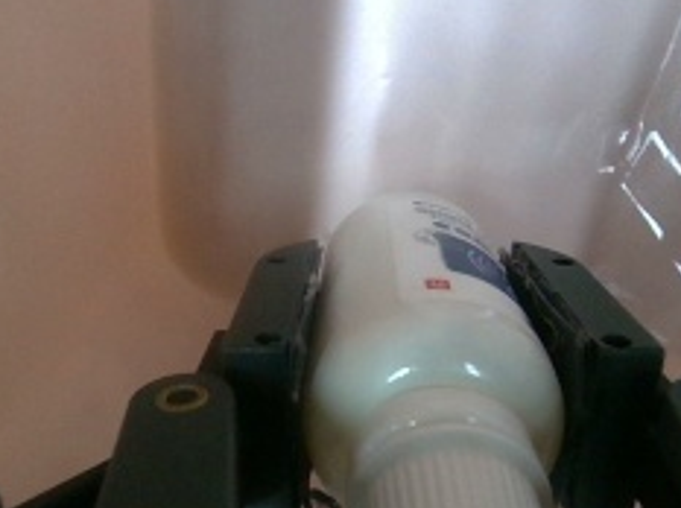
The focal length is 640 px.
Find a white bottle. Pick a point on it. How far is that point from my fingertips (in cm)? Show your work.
Where the fingertips would meet: pixel (399, 305), depth ≈ 11.2 cm
White bottle: pixel (434, 395), depth ≈ 7.0 cm
Ahead = object depth - fingertip depth = 7.0 - 11.2 = -4.2 cm
Right of the fingertips ≈ 0.0 cm
Down from the fingertips ≈ 0.7 cm
Straight-line distance = √(ahead² + right² + down²) = √((-4.2)² + 0.0² + 0.7²) = 4.3 cm
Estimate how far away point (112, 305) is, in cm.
13.0
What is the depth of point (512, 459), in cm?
6.5
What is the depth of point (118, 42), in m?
0.12
